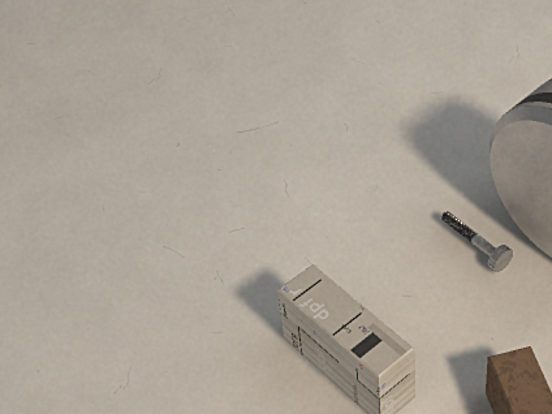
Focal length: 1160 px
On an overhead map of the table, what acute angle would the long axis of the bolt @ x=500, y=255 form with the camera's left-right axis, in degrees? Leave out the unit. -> 51
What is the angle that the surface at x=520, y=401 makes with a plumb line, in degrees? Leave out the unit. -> 90
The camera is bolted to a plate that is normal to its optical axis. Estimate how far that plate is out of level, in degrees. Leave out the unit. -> 43
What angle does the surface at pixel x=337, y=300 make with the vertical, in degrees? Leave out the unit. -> 90
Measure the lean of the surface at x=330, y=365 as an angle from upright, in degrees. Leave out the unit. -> 0
